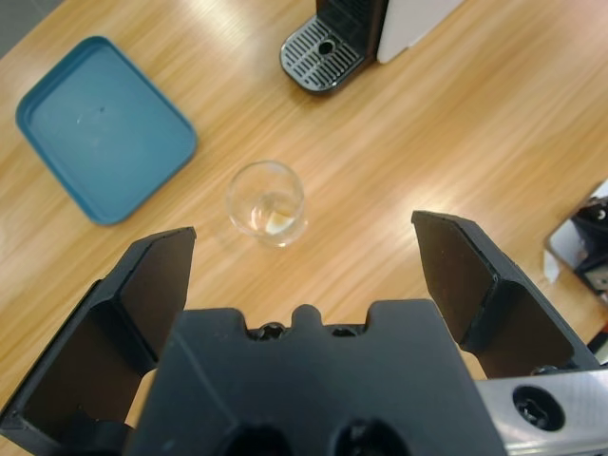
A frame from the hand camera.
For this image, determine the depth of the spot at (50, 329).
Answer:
335mm
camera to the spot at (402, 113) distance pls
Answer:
336mm
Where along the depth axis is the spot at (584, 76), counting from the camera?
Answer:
325mm
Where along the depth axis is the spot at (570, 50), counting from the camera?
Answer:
330mm
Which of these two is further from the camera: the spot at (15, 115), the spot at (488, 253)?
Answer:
the spot at (15, 115)
